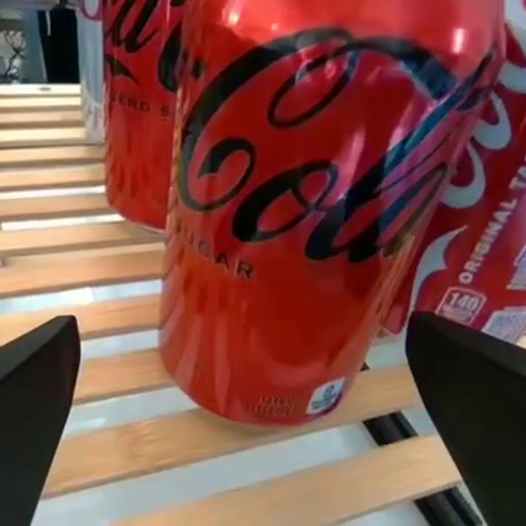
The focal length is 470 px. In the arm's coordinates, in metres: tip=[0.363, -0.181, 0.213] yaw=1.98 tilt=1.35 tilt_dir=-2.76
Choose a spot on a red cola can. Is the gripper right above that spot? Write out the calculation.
Red cola can: at (140, 21)
Spot straight below the gripper: (246, 343)
Offset right in the image ~ -0.039 m
Offset up in the image ~ 0.100 m
Image right, in the arm's axes = (cos(yaw), sin(yaw)) = (cos(1.98), sin(1.98)) = (-0.398, 0.917)
Image up, in the arm's axes = (-sin(yaw), cos(yaw)) = (-0.917, -0.398)
Move = offset right * image right + offset up * image up = -0.039 * (-0.398, 0.917) + 0.100 * (-0.917, -0.398) = (-0.076, -0.076) m
Goal = tip + move = (0.363, -0.181) + (-0.076, -0.076) = (0.287, -0.257) m
Distance to move = sqrt((-0.076)**2 + (-0.076)**2) = 0.107 m
Lined up (within 0.02 m)? 0.107 >= 0.02, so no
